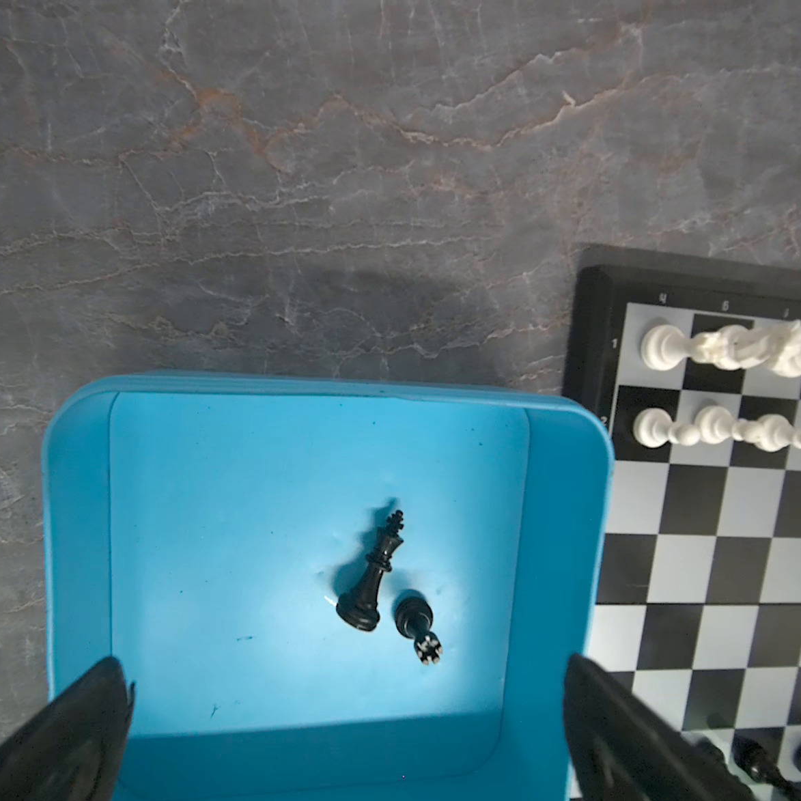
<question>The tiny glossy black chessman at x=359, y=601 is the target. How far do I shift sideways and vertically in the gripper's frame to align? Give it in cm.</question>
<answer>right 0.7 centimeters / down 6.6 centimeters</answer>
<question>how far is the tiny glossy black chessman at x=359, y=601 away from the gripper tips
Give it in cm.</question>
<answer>10.4 centimeters</answer>
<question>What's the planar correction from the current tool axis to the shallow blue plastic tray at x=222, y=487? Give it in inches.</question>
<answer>left 2.0 inches / down 1.0 inches</answer>
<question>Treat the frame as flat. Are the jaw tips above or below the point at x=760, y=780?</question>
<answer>above</answer>
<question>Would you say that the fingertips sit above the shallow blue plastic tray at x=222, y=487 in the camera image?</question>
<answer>no</answer>
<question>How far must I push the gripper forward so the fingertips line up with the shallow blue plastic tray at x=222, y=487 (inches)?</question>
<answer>4.0 inches</answer>
